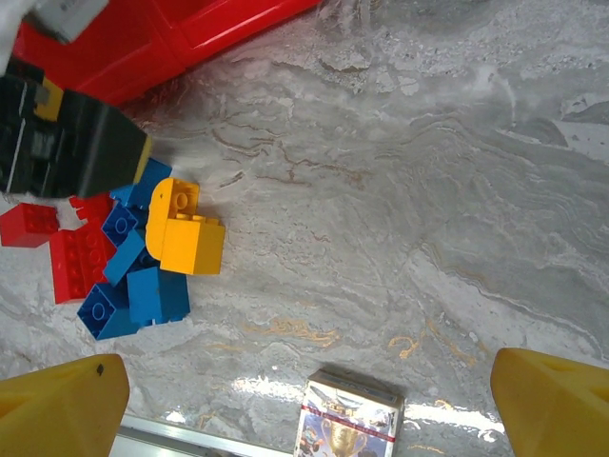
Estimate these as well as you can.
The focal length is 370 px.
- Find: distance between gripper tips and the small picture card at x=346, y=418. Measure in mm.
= 155
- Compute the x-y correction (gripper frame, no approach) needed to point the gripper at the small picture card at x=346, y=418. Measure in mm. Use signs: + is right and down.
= (24, 127)
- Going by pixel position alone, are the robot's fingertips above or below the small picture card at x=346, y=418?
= above
